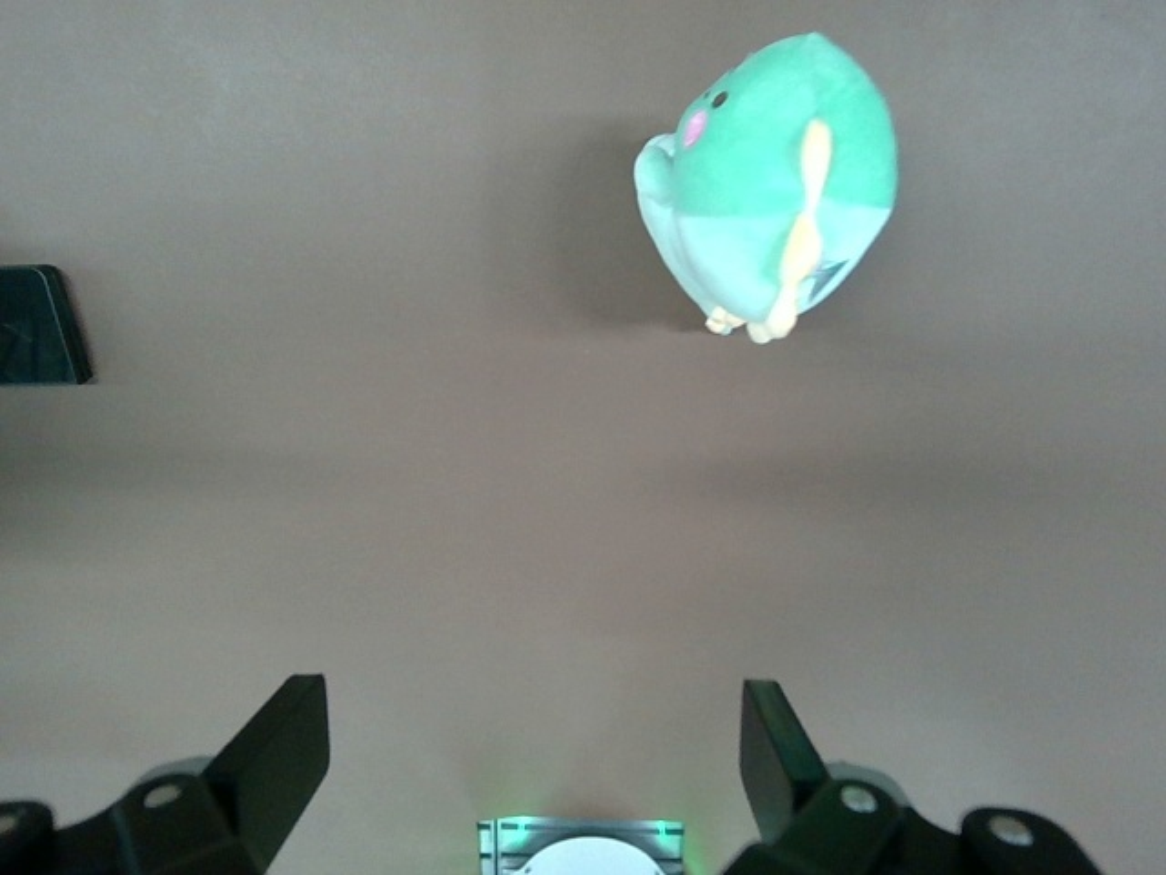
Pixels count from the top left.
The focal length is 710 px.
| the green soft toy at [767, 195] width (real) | 4.2 inches |
